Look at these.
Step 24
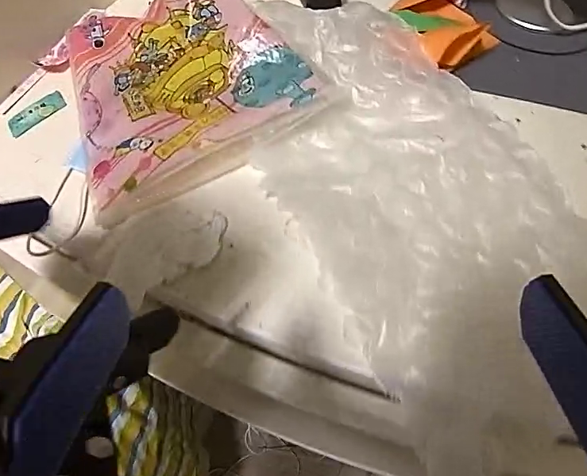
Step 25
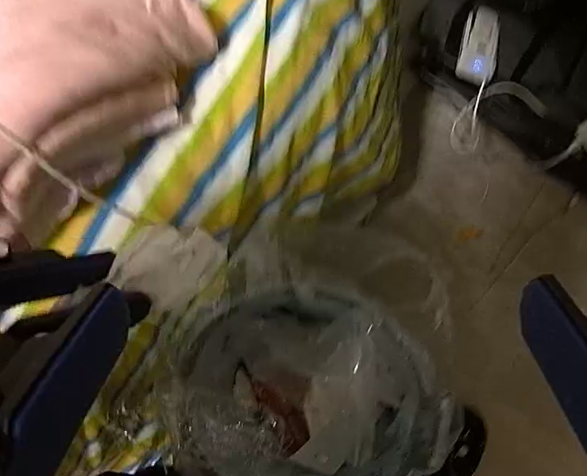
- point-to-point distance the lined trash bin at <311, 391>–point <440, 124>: 0.49m
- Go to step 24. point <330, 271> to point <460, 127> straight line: 0.11m
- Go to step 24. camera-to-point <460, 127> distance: 0.26m
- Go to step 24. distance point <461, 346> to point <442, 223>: 0.07m
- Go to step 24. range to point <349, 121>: 0.27m
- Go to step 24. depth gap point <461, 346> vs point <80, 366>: 0.11m
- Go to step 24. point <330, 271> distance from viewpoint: 0.23m
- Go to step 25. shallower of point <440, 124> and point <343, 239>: point <343, 239>
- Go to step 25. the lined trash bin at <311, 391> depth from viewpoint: 0.51m
